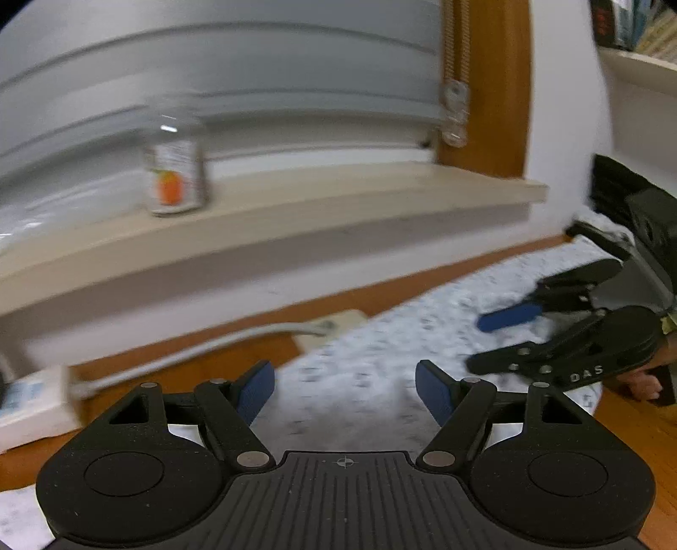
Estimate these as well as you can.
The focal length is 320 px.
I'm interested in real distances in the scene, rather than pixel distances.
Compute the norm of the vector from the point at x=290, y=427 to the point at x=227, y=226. I get 145 millimeters.
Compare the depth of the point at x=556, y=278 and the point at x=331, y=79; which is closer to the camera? Going with the point at x=556, y=278.
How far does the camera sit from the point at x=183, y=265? It's about 252 millimeters away.
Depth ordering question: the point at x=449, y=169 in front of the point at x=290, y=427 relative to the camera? nope
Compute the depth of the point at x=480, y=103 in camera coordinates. I'd say 349 millimeters.
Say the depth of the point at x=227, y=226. It's about 216 millimeters away.
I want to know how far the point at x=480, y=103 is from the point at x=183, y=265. Best guess: 408 millimeters.
